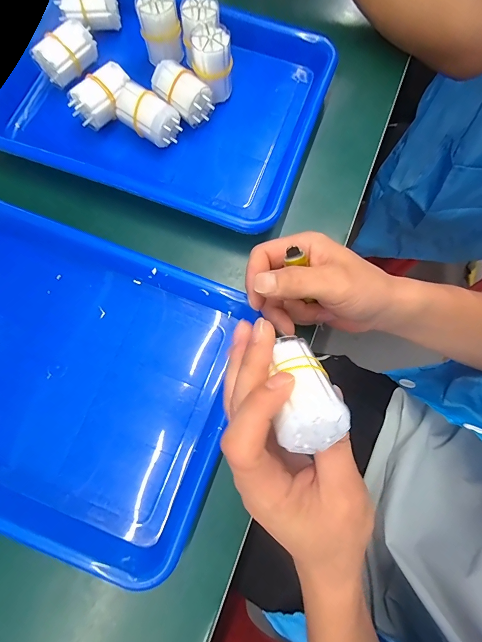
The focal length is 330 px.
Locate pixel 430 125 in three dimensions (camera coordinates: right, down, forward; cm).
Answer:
(30.8, -31.8, 53.6)

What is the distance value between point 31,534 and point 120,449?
0.274ft

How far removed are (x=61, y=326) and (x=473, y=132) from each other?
605 mm

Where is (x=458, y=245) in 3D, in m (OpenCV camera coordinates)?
(0.484, -0.168, 0.733)

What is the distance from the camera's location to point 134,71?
1.395 feet

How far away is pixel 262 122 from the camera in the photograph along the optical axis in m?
0.37

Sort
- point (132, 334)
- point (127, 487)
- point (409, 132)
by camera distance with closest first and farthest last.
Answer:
point (127, 487)
point (132, 334)
point (409, 132)

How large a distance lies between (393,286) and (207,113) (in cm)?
26.8

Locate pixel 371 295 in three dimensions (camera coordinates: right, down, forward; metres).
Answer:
(0.095, -0.019, 0.240)

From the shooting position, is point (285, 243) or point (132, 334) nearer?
point (285, 243)

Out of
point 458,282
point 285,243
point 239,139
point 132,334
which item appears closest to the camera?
point 285,243

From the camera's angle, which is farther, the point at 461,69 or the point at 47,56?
the point at 461,69

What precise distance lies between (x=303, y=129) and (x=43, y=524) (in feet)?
1.42

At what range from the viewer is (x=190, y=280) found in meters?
0.30

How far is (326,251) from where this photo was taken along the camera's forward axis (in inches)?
9.95

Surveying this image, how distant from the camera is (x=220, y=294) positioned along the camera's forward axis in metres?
0.30

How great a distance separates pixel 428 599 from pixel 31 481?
344 millimetres

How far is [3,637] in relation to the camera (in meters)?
0.27

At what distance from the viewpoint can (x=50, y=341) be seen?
31.2 centimetres

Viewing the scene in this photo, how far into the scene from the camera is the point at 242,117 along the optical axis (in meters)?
0.37

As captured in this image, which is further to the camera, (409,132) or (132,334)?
(409,132)

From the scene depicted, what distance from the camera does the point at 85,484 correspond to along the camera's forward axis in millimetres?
283

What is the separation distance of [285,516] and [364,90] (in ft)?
1.52
